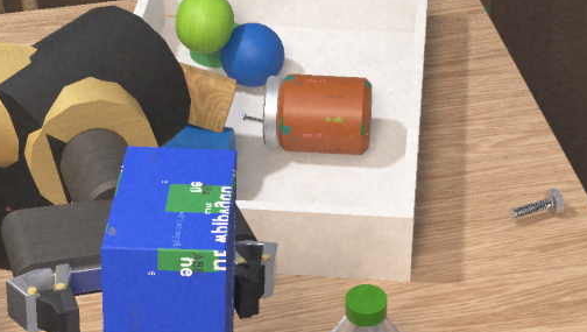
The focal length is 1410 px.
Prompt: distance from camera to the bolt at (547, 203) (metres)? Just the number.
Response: 1.30

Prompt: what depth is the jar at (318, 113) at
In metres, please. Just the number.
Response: 1.33

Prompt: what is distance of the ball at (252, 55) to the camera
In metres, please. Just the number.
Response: 1.43

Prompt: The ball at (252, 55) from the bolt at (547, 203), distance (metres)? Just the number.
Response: 0.34

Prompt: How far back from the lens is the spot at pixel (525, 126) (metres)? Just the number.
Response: 1.42

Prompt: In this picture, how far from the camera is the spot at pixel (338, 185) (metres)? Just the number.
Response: 1.35

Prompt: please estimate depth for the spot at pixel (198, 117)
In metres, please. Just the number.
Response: 1.30

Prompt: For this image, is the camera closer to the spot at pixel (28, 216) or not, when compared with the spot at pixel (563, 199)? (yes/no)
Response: yes

